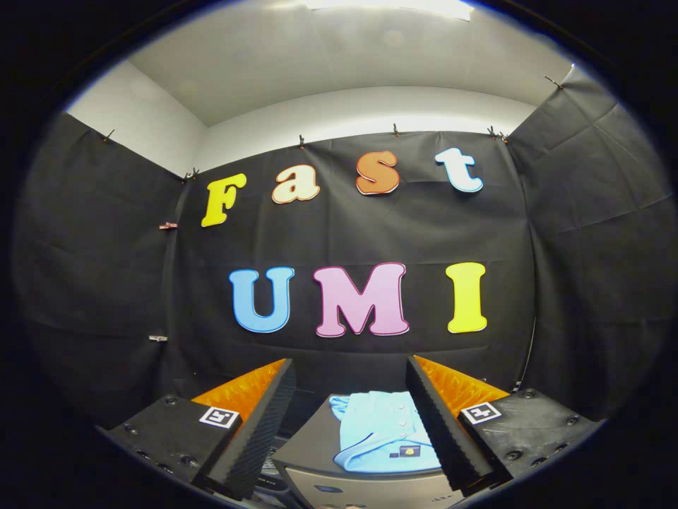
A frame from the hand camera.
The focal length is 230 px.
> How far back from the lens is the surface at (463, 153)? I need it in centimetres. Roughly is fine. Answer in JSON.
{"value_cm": 88}
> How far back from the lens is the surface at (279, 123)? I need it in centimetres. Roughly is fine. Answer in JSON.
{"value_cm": 165}
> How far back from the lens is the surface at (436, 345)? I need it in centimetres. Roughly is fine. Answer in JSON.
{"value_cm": 72}
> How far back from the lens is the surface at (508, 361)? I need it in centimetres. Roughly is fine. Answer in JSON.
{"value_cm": 62}
